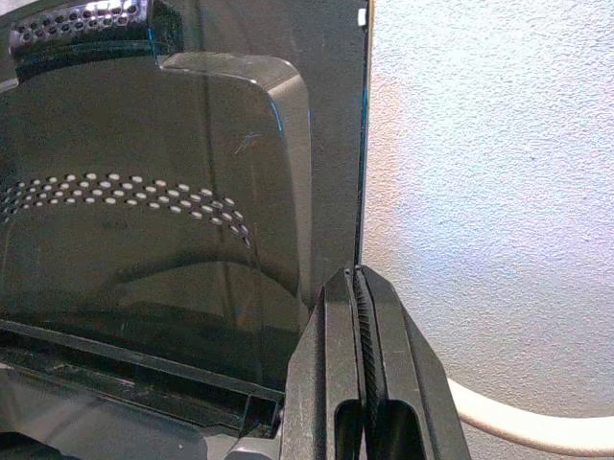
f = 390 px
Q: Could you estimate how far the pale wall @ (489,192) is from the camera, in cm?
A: 35.4cm.
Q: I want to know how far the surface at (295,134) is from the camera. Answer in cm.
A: 20.7cm.
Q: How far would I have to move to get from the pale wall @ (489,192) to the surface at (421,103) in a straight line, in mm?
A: 104mm.
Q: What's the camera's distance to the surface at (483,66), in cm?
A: 34.3cm.
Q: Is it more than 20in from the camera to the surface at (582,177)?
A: No.
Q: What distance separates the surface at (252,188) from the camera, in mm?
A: 229mm.
